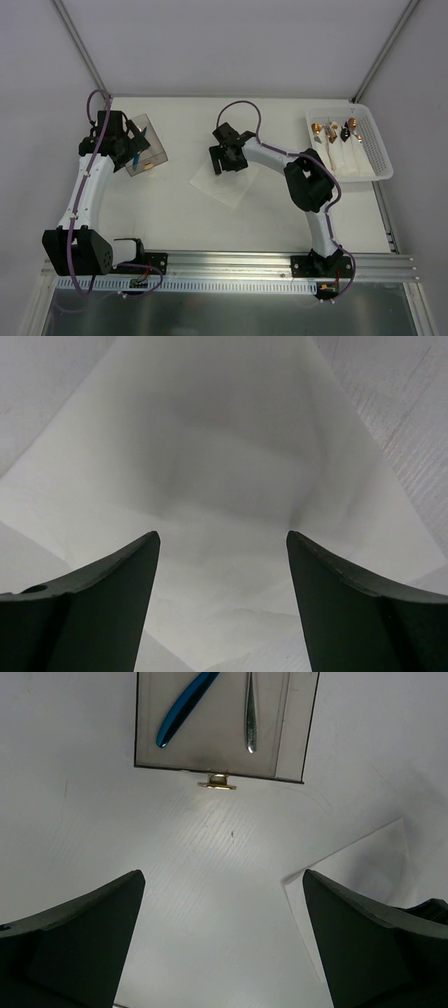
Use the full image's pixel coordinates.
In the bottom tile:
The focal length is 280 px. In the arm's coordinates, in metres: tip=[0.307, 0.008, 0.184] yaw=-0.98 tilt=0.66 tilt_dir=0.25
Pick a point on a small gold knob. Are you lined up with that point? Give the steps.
Small gold knob: at (216, 782)
Spot straight below the gripper: (185, 819)
Gap right in the image ≈ 0.027 m
Gap up in the image ≈ 0.043 m
Image right, in the arm's axes = (cos(yaw), sin(yaw)) = (cos(-0.98), sin(-0.98)) = (0.557, -0.830)
Image up, in the arm's axes = (-sin(yaw), cos(yaw)) = (0.830, 0.557)
Move = gap right · image right + gap up · image up = 0.027 · (0.557, -0.830) + 0.043 · (0.830, 0.557) = (0.051, 0.002) m
Goal = tip + move = (0.307, 0.008) + (0.051, 0.002) = (0.358, 0.010) m
Length of the move = √(0.051² + 0.002²) = 0.051 m
Lined up (within 0.02 m)? 0.051 ≥ 0.02, so no
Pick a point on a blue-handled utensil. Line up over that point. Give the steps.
Blue-handled utensil: at (184, 711)
Spot straight below the gripper: (185, 819)
Gap right in the image ≈ 0.002 m
Gap up in the image ≈ 0.113 m
Image right, in the arm's axes = (cos(yaw), sin(yaw)) = (cos(-0.98), sin(-0.98)) = (0.557, -0.830)
Image up, in the arm's axes = (-sin(yaw), cos(yaw)) = (0.830, 0.557)
Move = gap right · image right + gap up · image up = 0.002 · (0.557, -0.830) + 0.113 · (0.830, 0.557) = (0.095, 0.061) m
Goal = tip + move = (0.307, 0.008) + (0.095, 0.061) = (0.402, 0.069) m
Length of the move = √(0.095² + 0.061²) = 0.113 m
Lined up before moving (within 0.02 m)? 0.113 ≥ 0.02, so no
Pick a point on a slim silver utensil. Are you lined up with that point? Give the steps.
Slim silver utensil: at (250, 715)
Spot straight below the gripper: (185, 819)
Gap right in the image ≈ 0.075 m
Gap up in the image ≈ 0.114 m
Image right, in the arm's axes = (cos(yaw), sin(yaw)) = (cos(-0.98), sin(-0.98)) = (0.557, -0.830)
Image up, in the arm's axes = (-sin(yaw), cos(yaw)) = (0.830, 0.557)
Move = gap right · image right + gap up · image up = 0.075 · (0.557, -0.830) + 0.114 · (0.830, 0.557) = (0.136, 0.001) m
Goal = tip + move = (0.307, 0.008) + (0.136, 0.001) = (0.443, 0.009) m
Length of the move = √(0.136² + 0.001²) = 0.136 m
Lined up (within 0.02 m)? 0.136 ≥ 0.02, so no
